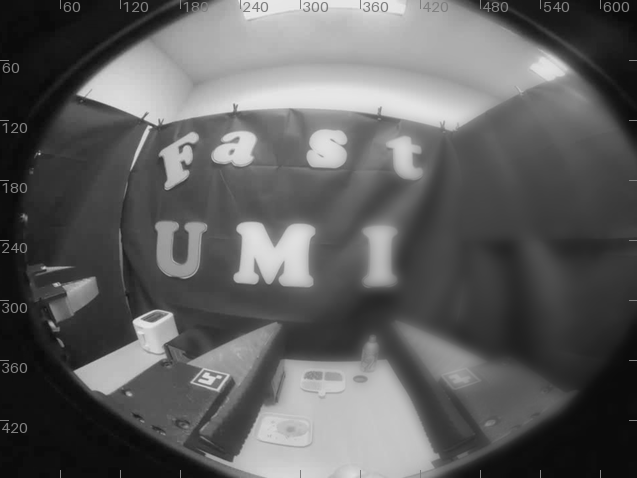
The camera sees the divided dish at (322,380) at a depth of 62 cm.
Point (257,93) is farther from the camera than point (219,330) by 33 cm.
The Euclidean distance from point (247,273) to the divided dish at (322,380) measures 59 cm.
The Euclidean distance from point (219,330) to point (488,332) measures 121 cm.
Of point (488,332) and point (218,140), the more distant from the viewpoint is point (218,140).
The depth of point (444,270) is 94 cm.
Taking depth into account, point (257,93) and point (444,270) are 173 cm apart.
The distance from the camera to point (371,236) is 95 cm.
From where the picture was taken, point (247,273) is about 90 cm away.
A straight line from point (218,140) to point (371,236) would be 101 cm long.
